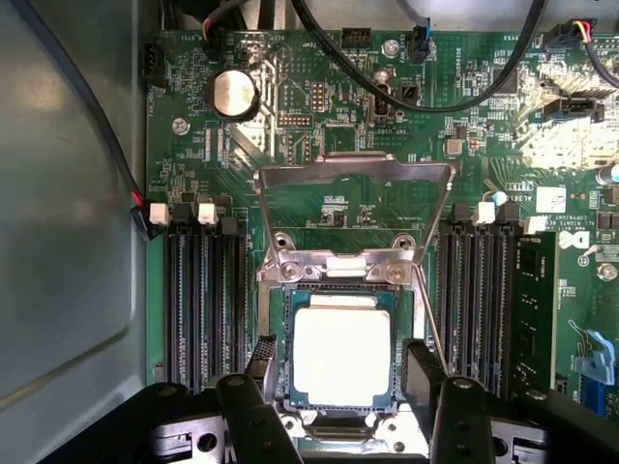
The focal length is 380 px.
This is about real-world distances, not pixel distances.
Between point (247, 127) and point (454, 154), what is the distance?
94 mm

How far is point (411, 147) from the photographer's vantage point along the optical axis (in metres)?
0.171

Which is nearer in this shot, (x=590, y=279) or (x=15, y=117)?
(x=15, y=117)

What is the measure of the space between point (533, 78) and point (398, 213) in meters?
0.085

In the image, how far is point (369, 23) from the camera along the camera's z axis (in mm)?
182

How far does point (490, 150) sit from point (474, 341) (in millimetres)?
87

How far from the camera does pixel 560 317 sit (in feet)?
0.568

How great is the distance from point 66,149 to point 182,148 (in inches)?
2.21

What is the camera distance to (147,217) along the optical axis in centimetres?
16.1

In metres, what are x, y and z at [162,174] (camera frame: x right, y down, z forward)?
(-0.067, -0.028, 0.174)

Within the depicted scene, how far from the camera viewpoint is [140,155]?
17.0cm

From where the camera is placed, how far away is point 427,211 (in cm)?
17.2

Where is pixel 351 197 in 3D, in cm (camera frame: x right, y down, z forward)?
(1.9, -1.7, 17.3)

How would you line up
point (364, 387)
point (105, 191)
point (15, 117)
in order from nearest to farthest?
point (15, 117)
point (105, 191)
point (364, 387)

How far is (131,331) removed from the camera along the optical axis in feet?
0.548

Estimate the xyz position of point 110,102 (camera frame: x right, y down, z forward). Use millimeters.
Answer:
(-78, -53, 149)

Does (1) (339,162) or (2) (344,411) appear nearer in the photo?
(1) (339,162)

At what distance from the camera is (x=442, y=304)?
0.171 m

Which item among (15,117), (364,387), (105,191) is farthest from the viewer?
(364,387)

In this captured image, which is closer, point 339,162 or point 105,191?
point 339,162

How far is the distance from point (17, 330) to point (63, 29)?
0.093m

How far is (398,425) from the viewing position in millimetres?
170

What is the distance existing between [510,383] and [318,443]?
90mm
